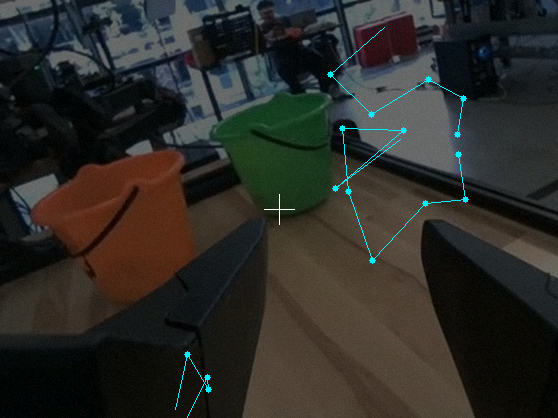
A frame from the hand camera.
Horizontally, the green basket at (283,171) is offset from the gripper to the left.
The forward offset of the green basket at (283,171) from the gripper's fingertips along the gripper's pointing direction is 422 millimeters.
